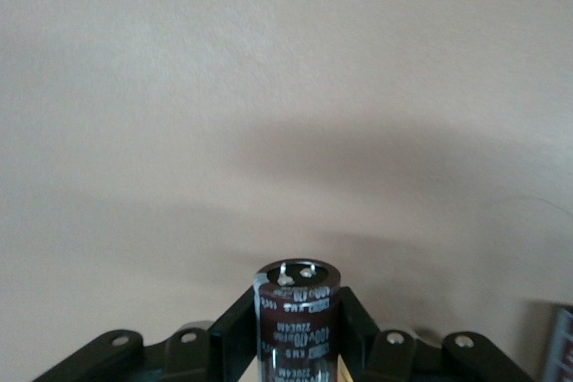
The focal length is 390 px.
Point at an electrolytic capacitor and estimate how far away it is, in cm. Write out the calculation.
Pixel: (297, 328)
Edges: (257, 332), (336, 332)
Span in the image = 336 - 257 = 79 px
Physical span: about 2.5 cm
Distance = focal length * physical span / span in the image = 390 * 2.5 / 79 = 12.3 cm
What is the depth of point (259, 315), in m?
0.13
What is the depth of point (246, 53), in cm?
20.4
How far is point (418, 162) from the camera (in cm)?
21.2
